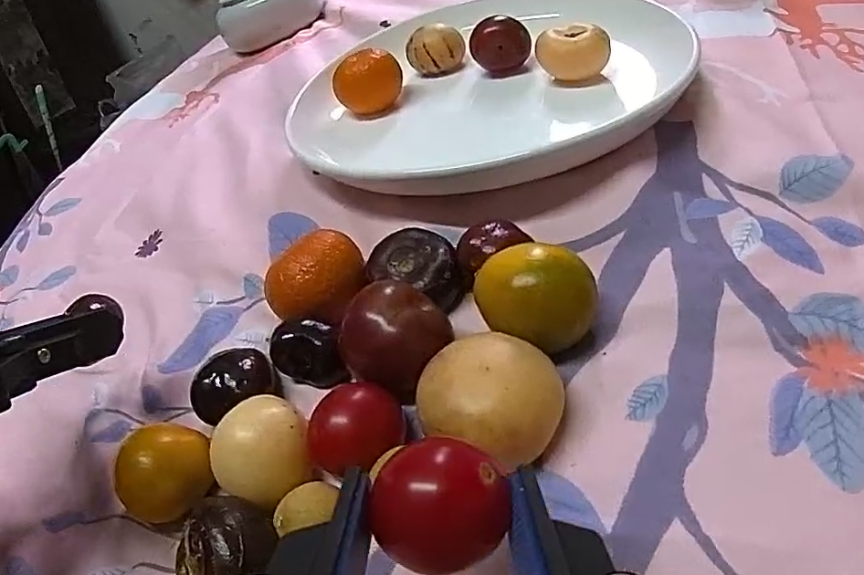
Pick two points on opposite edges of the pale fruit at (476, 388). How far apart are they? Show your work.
Actual span ≈ 4.4 cm
Edge pixels: (426, 367), (559, 424)
Apparent span = √((559 - 426)² + (424 - 367)²) = 145 px
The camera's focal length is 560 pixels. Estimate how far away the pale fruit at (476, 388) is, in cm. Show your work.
Distance from the camera = focal length × actual span / apparent span = 560 × 4.4 / 145 = 17.0 cm
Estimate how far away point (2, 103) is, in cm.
141.3
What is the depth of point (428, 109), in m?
0.34
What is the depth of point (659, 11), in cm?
30.1
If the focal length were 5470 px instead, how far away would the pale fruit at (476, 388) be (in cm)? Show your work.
Distance from the camera = focal length × actual span / apparent span = 5470 × 4.4 / 145 = 166.0 cm
